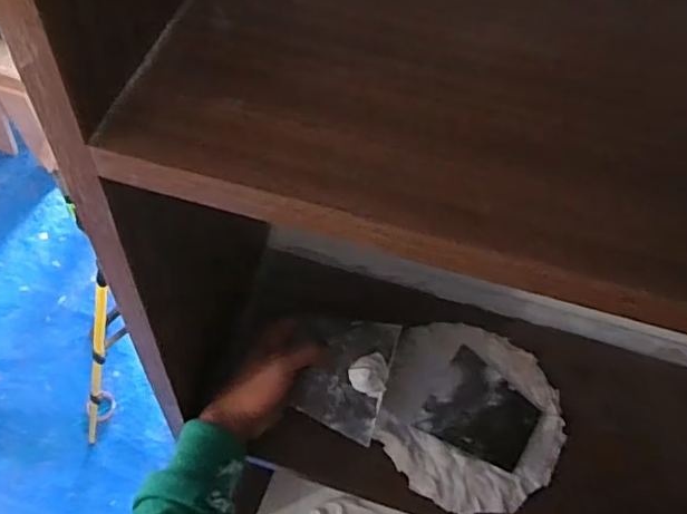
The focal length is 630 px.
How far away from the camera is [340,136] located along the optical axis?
278mm

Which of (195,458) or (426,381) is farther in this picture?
(426,381)

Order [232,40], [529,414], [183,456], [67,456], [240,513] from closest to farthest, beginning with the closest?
[232,40] < [183,456] < [529,414] < [240,513] < [67,456]

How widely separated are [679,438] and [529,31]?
0.428m

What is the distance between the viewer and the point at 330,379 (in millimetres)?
590

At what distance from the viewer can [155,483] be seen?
20.31 inches

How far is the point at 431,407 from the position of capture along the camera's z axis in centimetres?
61.8

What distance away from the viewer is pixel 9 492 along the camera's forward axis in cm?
178.4

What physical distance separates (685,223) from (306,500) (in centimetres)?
97.2

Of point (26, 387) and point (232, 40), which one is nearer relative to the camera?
point (232, 40)

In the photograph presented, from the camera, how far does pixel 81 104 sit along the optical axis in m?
0.247

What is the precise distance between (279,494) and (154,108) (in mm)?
969

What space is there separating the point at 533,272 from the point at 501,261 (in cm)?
1.3

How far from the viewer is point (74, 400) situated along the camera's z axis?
76.95 inches

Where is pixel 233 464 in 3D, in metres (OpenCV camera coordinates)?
(-0.095, 0.178, 0.549)

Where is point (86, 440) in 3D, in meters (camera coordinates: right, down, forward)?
(-0.782, 0.556, 1.904)

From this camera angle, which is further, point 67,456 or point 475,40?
point 67,456

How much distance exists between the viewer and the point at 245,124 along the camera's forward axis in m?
0.276

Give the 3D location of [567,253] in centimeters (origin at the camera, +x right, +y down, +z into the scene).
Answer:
(8.7, -0.2, 25.2)

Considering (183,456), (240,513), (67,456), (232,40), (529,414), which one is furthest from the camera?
(67,456)

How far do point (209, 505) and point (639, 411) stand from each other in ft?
1.300

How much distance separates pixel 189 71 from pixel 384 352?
370 mm

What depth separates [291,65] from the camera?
302mm
